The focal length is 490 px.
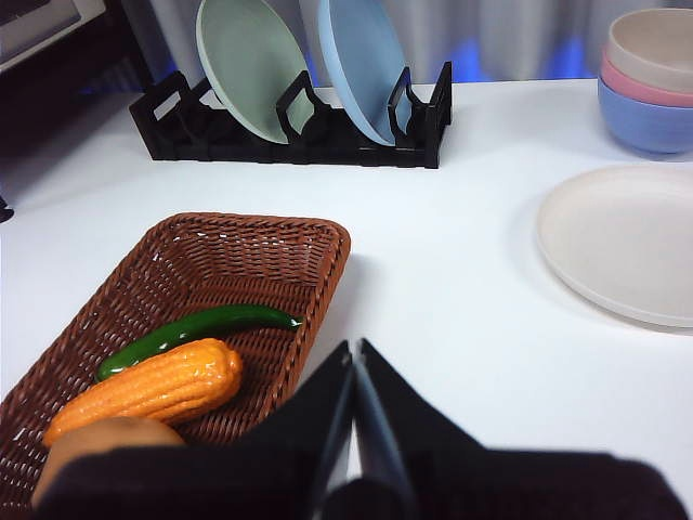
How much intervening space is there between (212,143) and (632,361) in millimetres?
545

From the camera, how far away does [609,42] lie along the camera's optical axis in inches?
19.34

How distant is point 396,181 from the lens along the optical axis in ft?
1.89

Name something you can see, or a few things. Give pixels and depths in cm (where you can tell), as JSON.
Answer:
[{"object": "dark green cucumber", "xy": [200, 327], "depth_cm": 38.5}, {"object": "corn", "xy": [152, 389], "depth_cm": 32.7}, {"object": "black rack", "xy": [292, 137], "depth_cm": 61.5}, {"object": "white plate", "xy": [624, 239], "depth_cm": 44.2}, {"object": "tan potato", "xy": [104, 442]}]

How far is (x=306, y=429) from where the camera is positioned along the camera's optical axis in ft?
0.27

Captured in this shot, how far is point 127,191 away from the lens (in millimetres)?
641

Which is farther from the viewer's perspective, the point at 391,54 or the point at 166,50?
the point at 166,50

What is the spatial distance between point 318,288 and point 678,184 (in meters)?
0.36

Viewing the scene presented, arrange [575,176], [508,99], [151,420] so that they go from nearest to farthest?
[151,420]
[575,176]
[508,99]

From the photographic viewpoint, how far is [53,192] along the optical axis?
664mm

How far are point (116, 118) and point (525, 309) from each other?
0.73 m

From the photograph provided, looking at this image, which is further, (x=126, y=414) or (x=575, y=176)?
(x=575, y=176)

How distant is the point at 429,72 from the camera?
2.432ft

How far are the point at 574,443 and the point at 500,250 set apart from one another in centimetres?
19.2

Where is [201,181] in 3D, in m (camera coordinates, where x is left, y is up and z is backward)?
(0.198, 0.100, -0.633)

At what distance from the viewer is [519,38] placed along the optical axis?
68.3 centimetres

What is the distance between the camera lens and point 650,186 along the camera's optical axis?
0.48 m

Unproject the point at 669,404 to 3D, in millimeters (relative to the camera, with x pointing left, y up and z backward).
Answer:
(-212, -99, -330)
